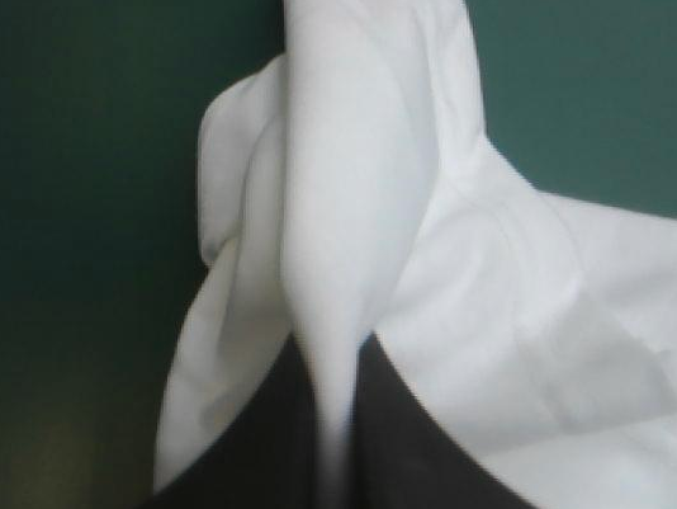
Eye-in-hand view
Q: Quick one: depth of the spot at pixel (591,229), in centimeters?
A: It's about 19.3 centimeters away.
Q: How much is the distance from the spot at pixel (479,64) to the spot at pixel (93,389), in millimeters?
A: It's about 156 millimeters.
